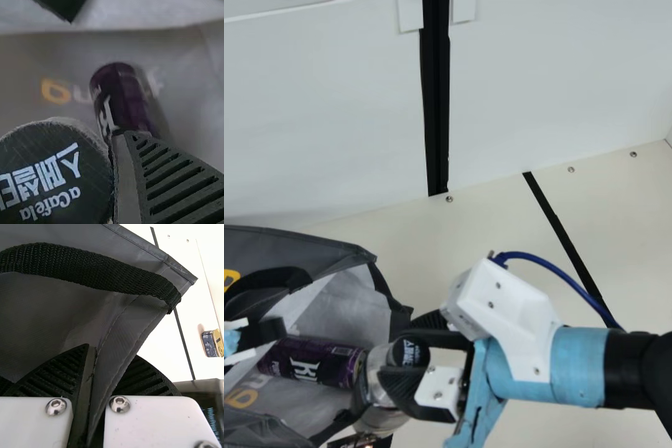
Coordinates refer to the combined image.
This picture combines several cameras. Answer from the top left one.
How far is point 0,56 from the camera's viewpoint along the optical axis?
0.45m

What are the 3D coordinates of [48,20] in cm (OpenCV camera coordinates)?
(-4.3, -6.1, 25.5)

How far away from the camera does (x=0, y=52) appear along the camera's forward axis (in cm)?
45.1

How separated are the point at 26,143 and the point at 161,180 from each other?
3.7 centimetres

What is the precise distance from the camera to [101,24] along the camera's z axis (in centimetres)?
26.2

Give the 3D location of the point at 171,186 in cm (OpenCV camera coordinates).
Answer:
(1.4, 1.8, 9.4)

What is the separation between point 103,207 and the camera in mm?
101

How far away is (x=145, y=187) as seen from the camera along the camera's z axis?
3.63 inches

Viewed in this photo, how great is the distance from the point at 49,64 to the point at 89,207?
367 mm

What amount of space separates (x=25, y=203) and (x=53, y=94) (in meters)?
0.34

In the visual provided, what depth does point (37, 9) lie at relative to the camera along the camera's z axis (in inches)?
9.69

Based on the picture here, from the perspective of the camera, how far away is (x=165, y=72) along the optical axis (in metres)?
0.42

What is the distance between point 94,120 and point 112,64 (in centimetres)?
6.6

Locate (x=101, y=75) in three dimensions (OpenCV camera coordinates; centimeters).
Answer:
(-1.2, -3.9, 41.5)

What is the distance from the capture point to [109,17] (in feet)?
0.85

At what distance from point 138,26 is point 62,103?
0.19 m

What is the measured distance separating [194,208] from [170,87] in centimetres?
33.9

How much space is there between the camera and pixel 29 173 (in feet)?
0.33
